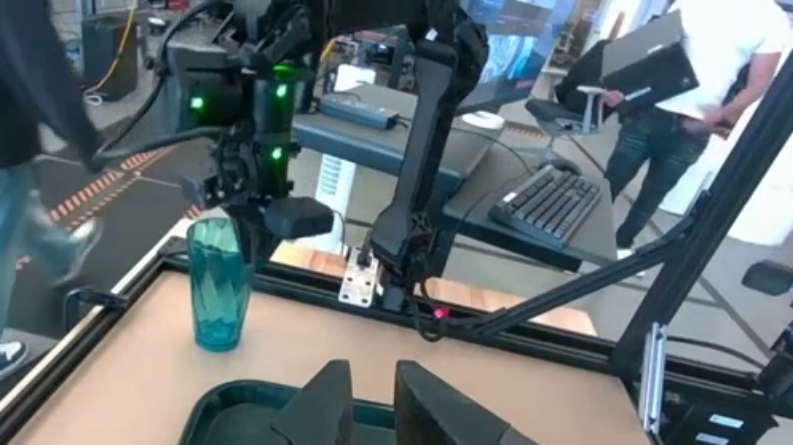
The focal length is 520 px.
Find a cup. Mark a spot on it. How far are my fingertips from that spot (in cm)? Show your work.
Where the fingertips would meet: at (375, 383), depth ≈ 11.0 cm
Cup: at (220, 273), depth ≈ 65.8 cm
Ahead = object depth − fingertip depth = 65.8 − 11.0 = 54.8 cm
Right of the fingertips ≈ -14.5 cm
Down from the fingertips ≈ -4.4 cm
Straight-line distance = √(ahead² + right² + down²) = √(54.8² + (-14.5)² + (-4.4)²) = 56.9 cm
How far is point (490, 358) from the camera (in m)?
0.859
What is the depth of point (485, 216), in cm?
127.8
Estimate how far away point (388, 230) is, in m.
0.739
